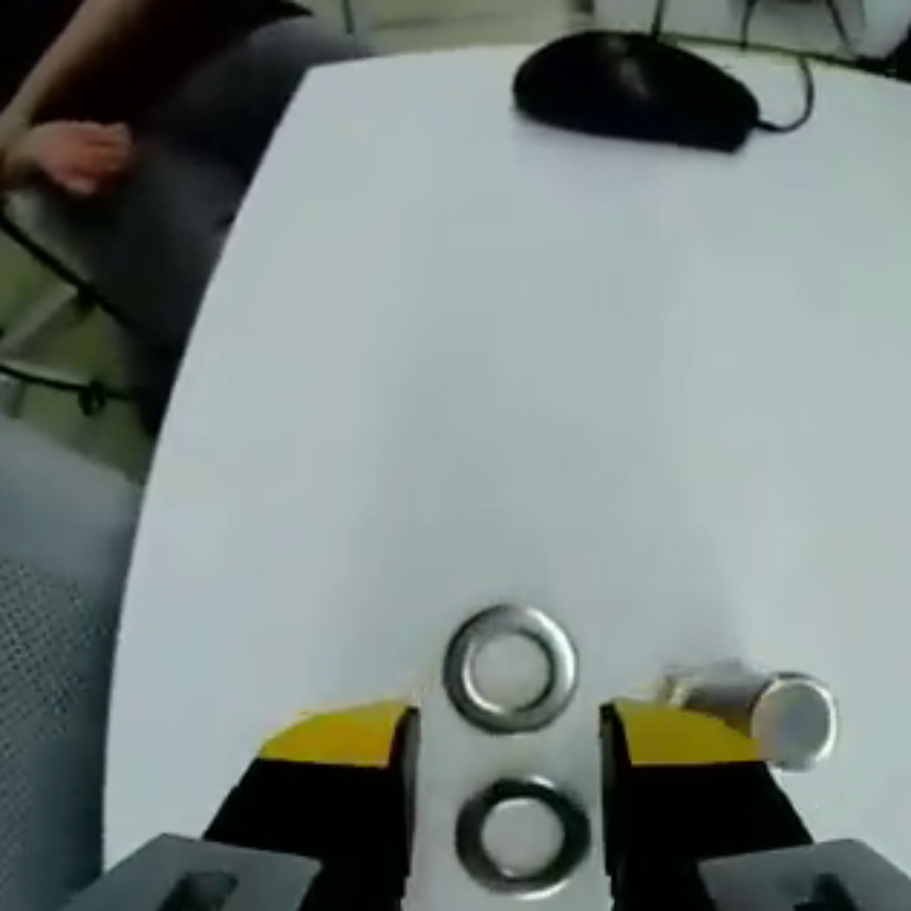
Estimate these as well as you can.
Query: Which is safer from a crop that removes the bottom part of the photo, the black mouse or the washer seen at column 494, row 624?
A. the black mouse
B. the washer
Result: A.
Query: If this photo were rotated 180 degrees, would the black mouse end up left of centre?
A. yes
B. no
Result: A.
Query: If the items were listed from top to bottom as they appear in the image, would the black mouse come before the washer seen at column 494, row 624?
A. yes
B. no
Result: A.
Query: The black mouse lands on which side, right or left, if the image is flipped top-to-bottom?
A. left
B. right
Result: B.
